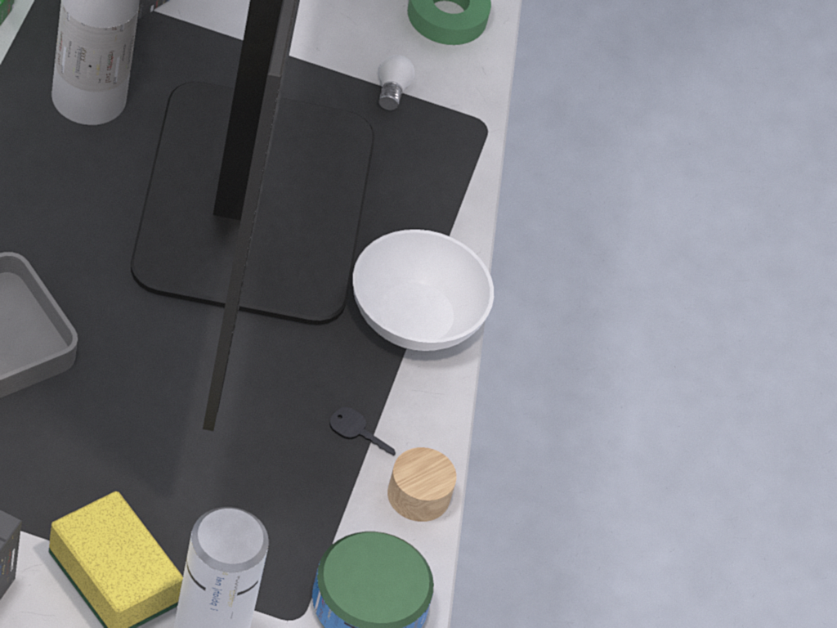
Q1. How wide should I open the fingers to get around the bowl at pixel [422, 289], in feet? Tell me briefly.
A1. Something like 0.4 ft.

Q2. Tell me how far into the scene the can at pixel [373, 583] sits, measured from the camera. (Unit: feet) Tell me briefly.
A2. It's roughly 7.5 ft from the lens.

